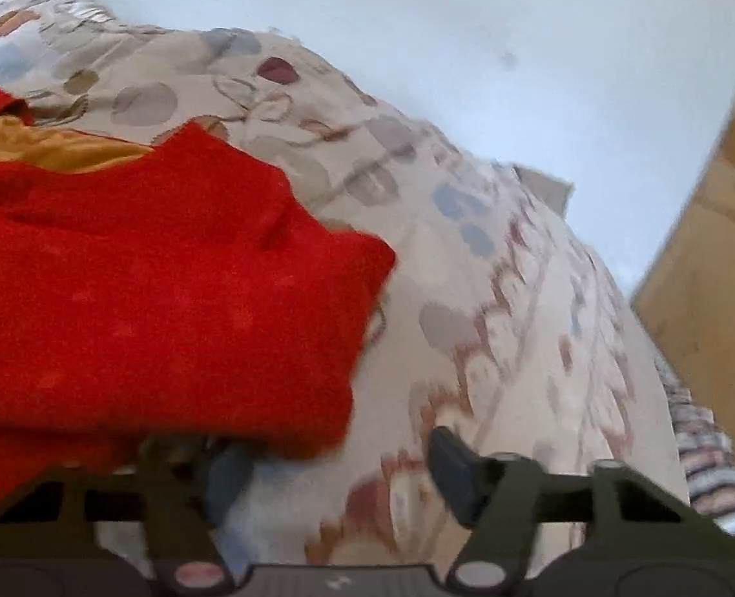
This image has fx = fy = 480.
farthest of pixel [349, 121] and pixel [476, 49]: pixel [476, 49]
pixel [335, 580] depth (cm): 5
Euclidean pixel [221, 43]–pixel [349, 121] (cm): 16
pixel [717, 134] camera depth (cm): 100
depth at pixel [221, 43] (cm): 42
